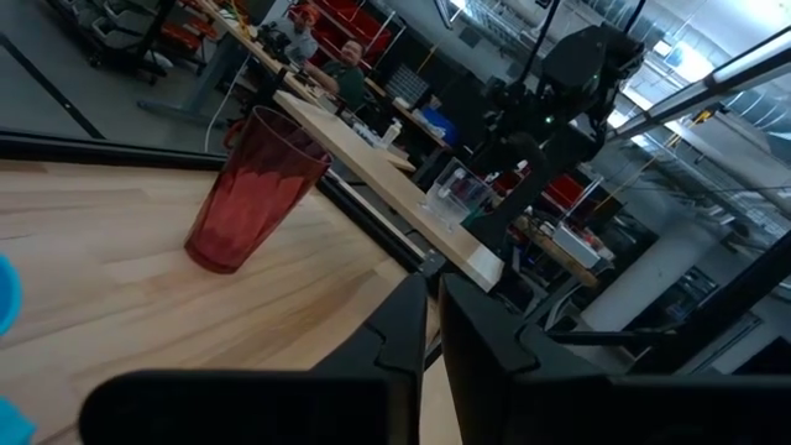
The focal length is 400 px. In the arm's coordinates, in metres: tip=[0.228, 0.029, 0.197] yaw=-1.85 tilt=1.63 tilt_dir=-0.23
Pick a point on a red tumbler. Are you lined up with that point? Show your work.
Red tumbler: pixel (278, 161)
Spot straight below the gripper: below the image
Error right in the image ≈ -0.097 m
Error up in the image ≈ 0.263 m
Image right, in the arm's axes = (cos(yaw), sin(yaw)) = (cos(-1.85), sin(-1.85)) = (-0.276, -0.961)
Image up, in the arm's axes = (-sin(yaw), cos(yaw)) = (0.961, -0.276)
Move = error right * image right + error up * image up = -0.097 * (-0.276, -0.961) + 0.263 * (0.961, -0.276) = (0.280, 0.021) m
Goal = tip + move = (0.228, 0.029) + (0.280, 0.021) = (0.508, 0.050) m
Distance to move = sqrt(0.280^2 + 0.021^2) = 0.281 m
Lined up (within 0.02 m)? 0.281 >= 0.02, so no
